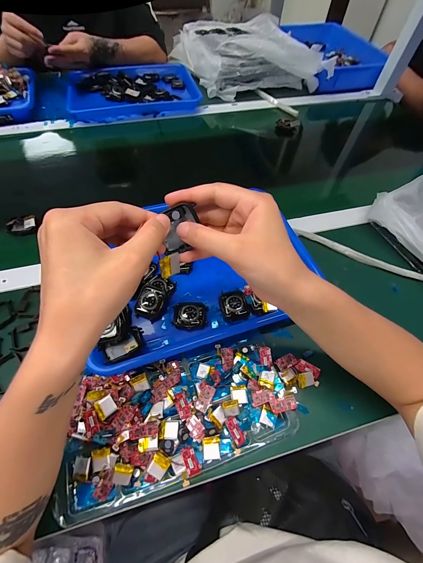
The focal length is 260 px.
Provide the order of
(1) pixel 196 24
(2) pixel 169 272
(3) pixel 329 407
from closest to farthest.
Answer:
(2) pixel 169 272
(3) pixel 329 407
(1) pixel 196 24

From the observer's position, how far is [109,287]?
0.520 feet

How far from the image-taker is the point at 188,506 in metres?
0.415

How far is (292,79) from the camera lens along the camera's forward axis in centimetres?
70.6

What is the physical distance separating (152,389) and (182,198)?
0.218m

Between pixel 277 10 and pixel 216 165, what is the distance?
3.281 ft

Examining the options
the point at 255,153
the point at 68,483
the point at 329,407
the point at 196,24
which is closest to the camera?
the point at 68,483

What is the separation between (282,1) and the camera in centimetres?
146.8

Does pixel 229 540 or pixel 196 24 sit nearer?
pixel 229 540

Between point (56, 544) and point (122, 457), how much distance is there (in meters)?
0.624

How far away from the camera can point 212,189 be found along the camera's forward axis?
21.0cm

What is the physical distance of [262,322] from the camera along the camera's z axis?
0.355 meters

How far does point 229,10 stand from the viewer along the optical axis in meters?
2.017

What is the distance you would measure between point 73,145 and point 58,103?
0.205 meters

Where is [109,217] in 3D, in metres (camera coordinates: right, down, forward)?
(-0.071, -0.044, 0.179)

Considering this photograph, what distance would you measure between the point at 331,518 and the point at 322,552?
0.129 metres

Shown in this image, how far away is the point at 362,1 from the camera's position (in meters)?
1.117

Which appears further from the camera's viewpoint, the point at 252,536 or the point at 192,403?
the point at 252,536

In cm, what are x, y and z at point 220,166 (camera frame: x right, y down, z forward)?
(7.7, -100.5, 225.7)

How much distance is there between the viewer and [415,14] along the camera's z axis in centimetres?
59.9

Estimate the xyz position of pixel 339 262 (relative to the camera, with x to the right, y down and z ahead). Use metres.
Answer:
(0.210, -0.031, 0.426)

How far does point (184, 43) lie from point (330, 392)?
94.1 cm

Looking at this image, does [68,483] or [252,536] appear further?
[252,536]
